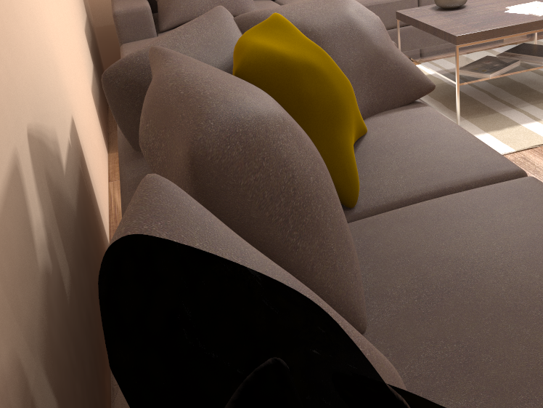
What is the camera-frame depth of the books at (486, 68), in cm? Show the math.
Edges: (460, 75), (518, 59)
True size across the line of sight ≈ 37.5 cm
Size in the image = √((518 − 460)² + (75 − 59)²) = 60 px
Focal length ≈ 640 px
Depth = focal length × true size ÷ size in the image = 640 × 37.5 ÷ 60 = 400.0 cm
